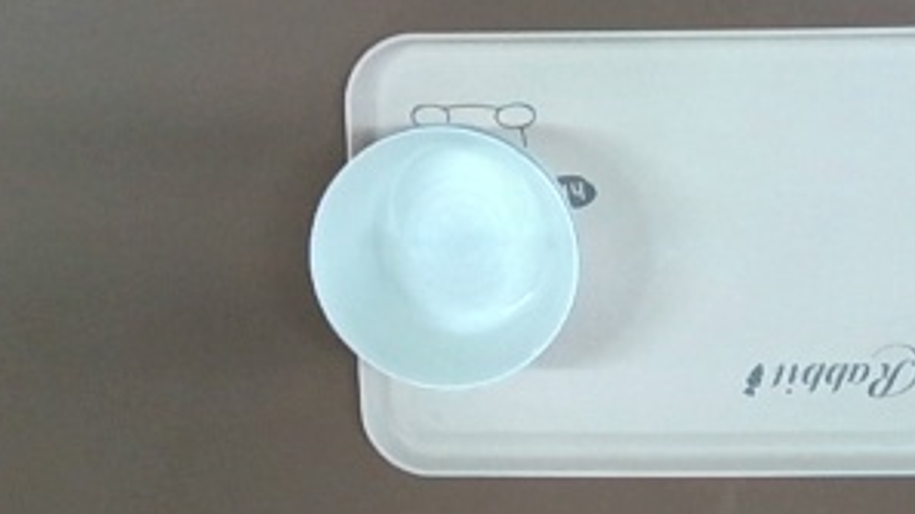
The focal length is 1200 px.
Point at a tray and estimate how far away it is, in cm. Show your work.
Position in the image: (777, 192)
Opposite edges: (669, 34), (674, 474)
Size in pixels = √((674 - 669)² + (474 - 34)²) = 440 px
Real size ≈ 21.9 cm
Distance from the camera = focal length · real size / size in pixels = 1200 · 21.9 / 440 = 59.7 cm
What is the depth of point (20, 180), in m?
0.588
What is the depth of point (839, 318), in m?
0.579
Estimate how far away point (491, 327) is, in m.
0.564
